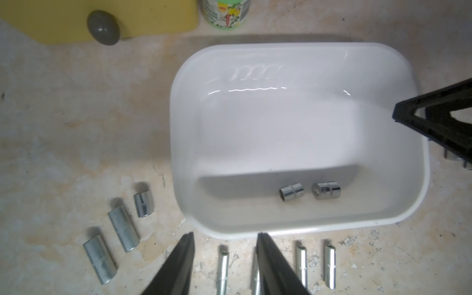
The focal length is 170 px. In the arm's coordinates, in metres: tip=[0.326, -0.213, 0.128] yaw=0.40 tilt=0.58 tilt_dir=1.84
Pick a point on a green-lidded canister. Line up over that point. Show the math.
Green-lidded canister: pixel (225, 13)
Where the gripper would land: (222, 200)
Error right in the image ≈ 0.002 m
Error up in the image ≈ 0.207 m
Image right, in the arm's axes = (cos(yaw), sin(yaw)) = (cos(0.40), sin(0.40)) = (0.921, 0.389)
Image up, in the arm's axes = (-sin(yaw), cos(yaw)) = (-0.389, 0.921)
Move = error right × image right + error up × image up = 0.002 × (0.921, 0.389) + 0.207 × (-0.389, 0.921) = (-0.079, 0.191) m
Goal = tip + move = (0.326, -0.213) + (-0.079, 0.191) = (0.247, -0.022) m
Length of the move = √((-0.079)² + 0.191²) = 0.207 m
Lined up to begin with (within 0.02 m)? 0.207 ≥ 0.02, so no
